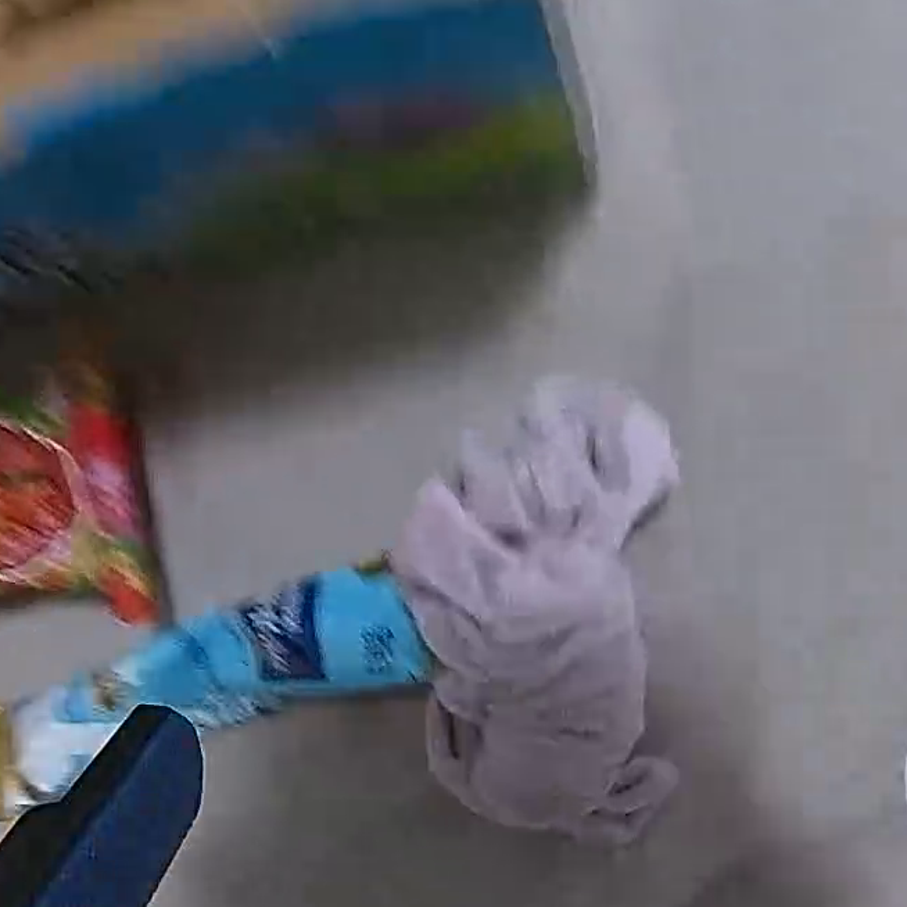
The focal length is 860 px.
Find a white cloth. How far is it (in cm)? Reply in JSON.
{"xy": [508, 565], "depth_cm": 18.6}
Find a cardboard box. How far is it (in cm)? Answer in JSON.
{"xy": [393, 45], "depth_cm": 11.3}
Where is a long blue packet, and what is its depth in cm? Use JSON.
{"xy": [339, 633], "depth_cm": 17.9}
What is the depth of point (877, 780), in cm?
18.0
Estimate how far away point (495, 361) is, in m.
0.192
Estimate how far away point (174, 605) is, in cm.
20.1
